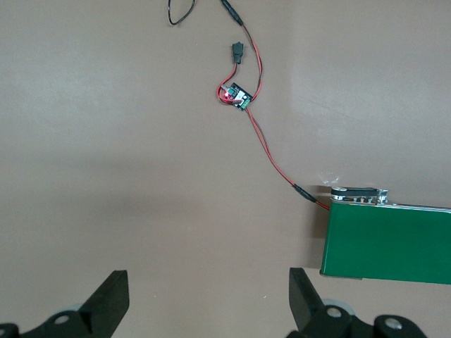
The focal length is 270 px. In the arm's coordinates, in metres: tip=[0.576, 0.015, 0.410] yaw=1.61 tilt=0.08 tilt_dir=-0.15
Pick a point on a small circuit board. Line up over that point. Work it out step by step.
Small circuit board: at (237, 93)
Where the gripper would land: (225, 167)
Error right in the picture ≈ 0.025 m
Error up in the picture ≈ 0.151 m
Picture right, in the arm's axes = (cos(yaw), sin(yaw)) = (cos(1.61), sin(1.61)) = (-0.039, 0.999)
Picture up, in the arm's axes = (-sin(yaw), cos(yaw)) = (-0.999, -0.039)
Move = error right · picture right + error up · picture up = 0.025 · (-0.039, 0.999) + 0.151 · (-0.999, -0.039) = (-0.152, 0.019) m
Target = tip + move = (0.576, 0.015) + (-0.152, 0.019) = (0.424, 0.034) m
Distance to move = √((-0.152)² + 0.019²) = 0.153 m
Lined up already (within 0.02 m)? 0.153 ≥ 0.02, so no
